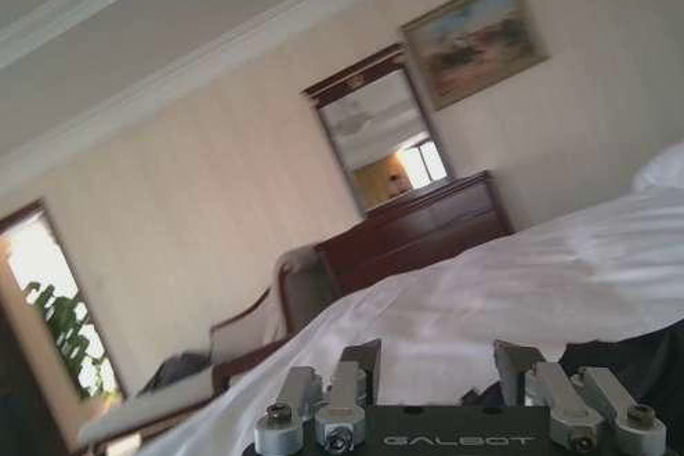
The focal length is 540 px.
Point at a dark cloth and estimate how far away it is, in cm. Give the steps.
Location: (181, 365)
Endpoints: (149, 379), (207, 356)
Apparent size = √((207 - 149)² + (379 - 356)²) = 62 px
Actual size ≈ 41.0 cm
Depth = focal length × actual size / apparent size = 540 × 41.0 / 62 = 357.1 cm
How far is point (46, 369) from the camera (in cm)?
439.1
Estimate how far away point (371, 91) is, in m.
3.54
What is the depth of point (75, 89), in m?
3.50
